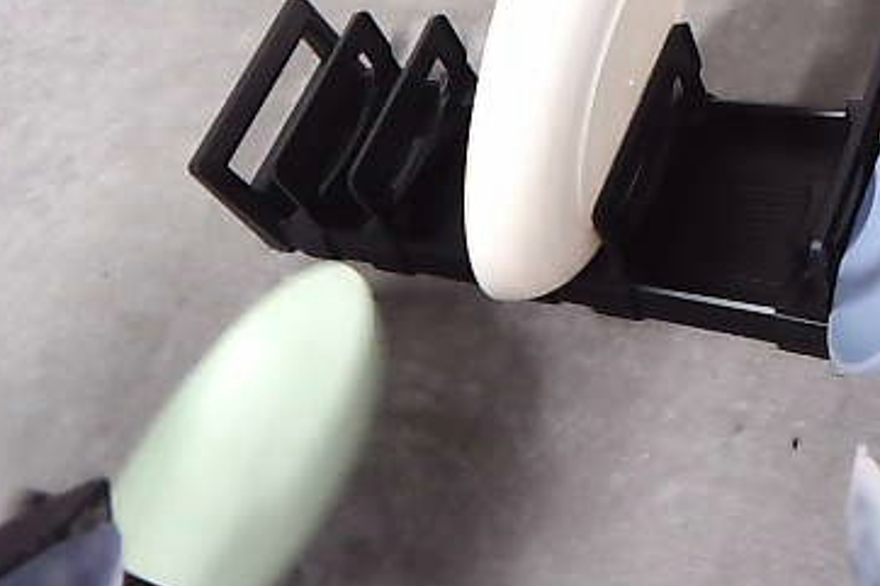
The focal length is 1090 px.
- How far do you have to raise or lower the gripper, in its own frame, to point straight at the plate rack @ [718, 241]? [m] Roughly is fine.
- Down by 0.08 m.
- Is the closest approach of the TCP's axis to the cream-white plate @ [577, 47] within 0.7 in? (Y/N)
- N.
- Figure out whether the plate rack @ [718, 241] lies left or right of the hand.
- Right.
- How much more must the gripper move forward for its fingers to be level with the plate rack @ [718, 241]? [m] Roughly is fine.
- Around 0.36 m.
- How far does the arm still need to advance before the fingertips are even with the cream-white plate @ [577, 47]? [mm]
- Around 257 mm.
